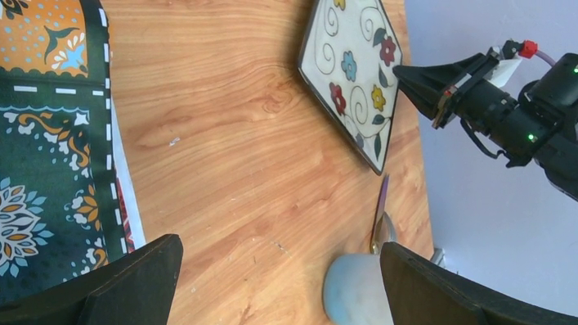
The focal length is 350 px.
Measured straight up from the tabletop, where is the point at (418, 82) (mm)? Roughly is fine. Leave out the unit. 53
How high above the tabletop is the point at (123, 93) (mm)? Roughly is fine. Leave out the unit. 0
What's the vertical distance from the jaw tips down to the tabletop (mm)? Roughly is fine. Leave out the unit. 106
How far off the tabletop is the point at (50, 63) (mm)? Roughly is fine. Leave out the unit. 20
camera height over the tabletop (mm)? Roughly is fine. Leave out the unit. 198
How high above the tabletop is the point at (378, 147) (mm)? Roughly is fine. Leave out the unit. 17
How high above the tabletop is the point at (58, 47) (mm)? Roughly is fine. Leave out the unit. 23
